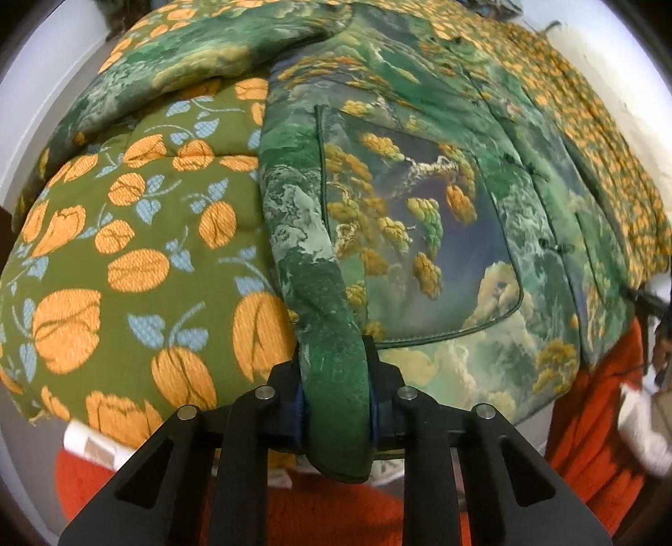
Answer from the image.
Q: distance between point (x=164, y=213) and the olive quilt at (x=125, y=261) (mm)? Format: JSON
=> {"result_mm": 41}
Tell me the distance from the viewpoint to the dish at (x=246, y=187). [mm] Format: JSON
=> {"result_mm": null}
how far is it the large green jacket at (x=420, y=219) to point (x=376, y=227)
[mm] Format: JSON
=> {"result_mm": 30}
